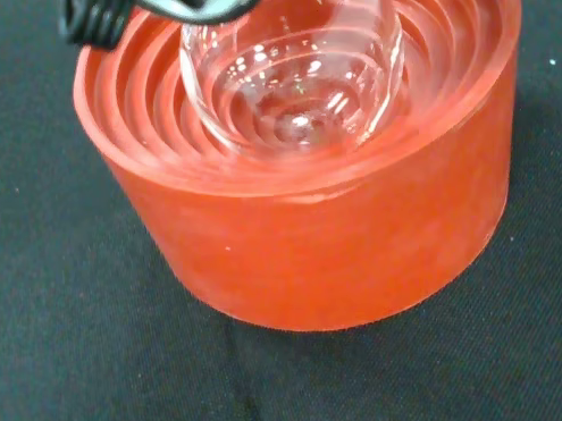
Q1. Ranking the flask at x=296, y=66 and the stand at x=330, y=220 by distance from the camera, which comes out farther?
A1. flask

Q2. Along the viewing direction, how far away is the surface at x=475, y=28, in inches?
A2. 5.6

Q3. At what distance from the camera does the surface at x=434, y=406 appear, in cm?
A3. 14.0

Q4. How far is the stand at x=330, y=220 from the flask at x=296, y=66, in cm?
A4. 3.8

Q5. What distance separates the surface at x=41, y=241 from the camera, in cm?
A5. 19.2

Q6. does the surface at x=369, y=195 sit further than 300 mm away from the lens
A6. no

